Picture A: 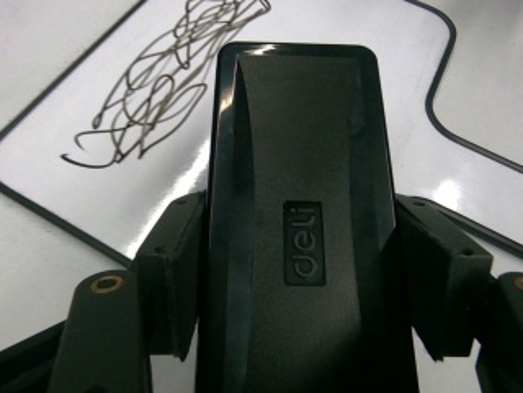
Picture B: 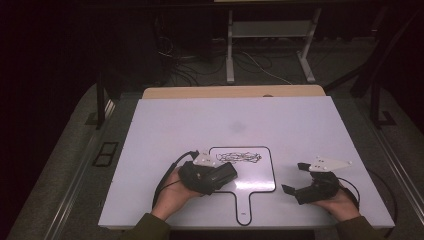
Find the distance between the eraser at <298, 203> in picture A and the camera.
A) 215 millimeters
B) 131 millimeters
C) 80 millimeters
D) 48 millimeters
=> C
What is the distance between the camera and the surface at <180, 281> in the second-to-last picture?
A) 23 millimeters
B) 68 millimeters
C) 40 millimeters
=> B
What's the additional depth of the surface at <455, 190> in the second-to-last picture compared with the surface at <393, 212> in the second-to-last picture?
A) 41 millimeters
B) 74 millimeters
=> B
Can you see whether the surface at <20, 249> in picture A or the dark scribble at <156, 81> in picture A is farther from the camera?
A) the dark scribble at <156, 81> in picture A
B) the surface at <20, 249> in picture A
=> A
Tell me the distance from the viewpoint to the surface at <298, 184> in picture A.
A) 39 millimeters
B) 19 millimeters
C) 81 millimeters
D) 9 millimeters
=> C
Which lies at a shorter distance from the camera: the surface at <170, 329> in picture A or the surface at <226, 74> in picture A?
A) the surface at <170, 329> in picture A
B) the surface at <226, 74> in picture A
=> A
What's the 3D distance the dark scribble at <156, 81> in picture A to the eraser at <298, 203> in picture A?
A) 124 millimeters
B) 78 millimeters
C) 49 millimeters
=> A
